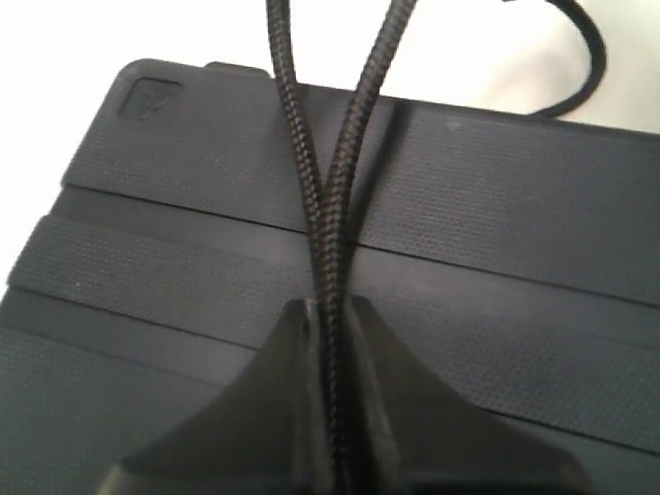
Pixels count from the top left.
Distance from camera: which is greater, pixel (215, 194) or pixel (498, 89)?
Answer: pixel (498, 89)
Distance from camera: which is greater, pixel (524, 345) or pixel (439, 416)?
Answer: pixel (524, 345)
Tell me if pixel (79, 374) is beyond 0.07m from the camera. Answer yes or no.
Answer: yes
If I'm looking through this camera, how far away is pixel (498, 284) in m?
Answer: ~0.125m
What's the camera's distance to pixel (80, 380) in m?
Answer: ~0.131m
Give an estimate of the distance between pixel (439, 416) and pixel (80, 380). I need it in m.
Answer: ~0.102m
